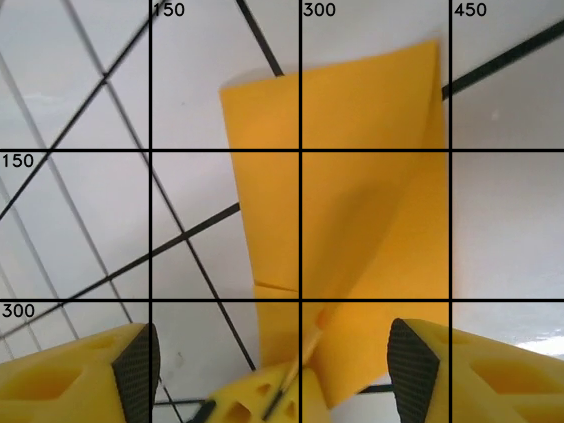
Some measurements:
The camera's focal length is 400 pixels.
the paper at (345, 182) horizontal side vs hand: Right.
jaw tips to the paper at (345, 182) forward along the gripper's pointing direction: 7 centimeters.
